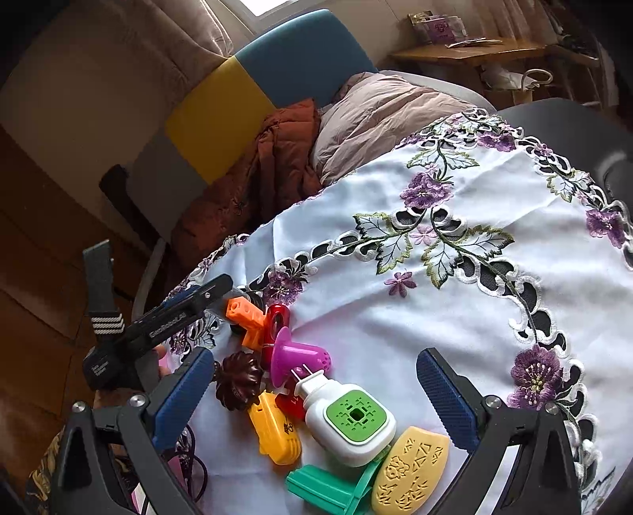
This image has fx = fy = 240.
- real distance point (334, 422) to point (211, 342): 9.4 inches
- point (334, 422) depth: 5.3 inches
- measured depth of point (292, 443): 6.7 inches
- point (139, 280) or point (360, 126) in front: Point (360, 126)
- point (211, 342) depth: 12.3 inches
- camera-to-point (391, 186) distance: 11.3 inches
